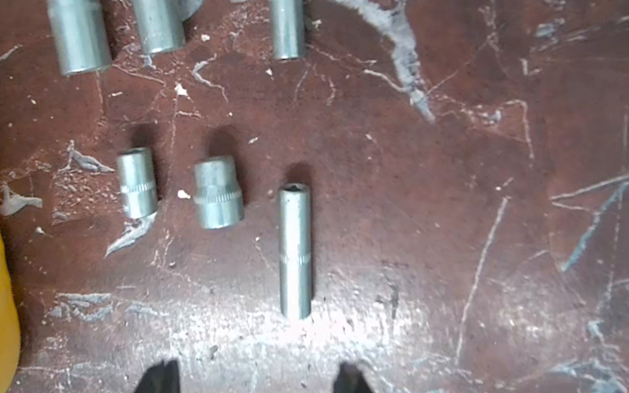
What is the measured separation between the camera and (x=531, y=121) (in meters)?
0.172

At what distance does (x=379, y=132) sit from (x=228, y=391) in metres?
0.123

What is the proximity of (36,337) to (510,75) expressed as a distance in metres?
0.231

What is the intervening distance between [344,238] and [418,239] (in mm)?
26

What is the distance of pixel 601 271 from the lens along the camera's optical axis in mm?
183

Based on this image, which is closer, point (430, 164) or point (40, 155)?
point (430, 164)

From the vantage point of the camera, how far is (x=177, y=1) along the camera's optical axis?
17.0 centimetres

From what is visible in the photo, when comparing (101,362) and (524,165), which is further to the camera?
(101,362)

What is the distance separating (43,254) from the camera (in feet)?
0.721

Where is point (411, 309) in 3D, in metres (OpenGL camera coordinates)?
(0.034, -0.037, -0.198)

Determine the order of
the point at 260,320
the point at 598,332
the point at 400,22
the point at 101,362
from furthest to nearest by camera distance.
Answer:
1. the point at 101,362
2. the point at 260,320
3. the point at 598,332
4. the point at 400,22

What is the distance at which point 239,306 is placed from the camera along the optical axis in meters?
0.210

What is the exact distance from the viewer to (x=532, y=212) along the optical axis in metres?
0.181

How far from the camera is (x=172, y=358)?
0.729 feet

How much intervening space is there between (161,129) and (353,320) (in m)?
0.103

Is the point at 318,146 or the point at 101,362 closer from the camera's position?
the point at 318,146

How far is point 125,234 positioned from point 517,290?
0.505 feet

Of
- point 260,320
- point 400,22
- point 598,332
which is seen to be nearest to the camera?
point 400,22

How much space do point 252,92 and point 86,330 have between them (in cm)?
13.3

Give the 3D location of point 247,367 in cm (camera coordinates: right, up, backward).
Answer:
(-2.9, -6.5, -21.7)

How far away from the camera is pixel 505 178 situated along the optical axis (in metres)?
0.179

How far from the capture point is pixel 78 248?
21.6 centimetres

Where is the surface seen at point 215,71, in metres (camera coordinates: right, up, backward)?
(-0.039, 0.046, -0.183)
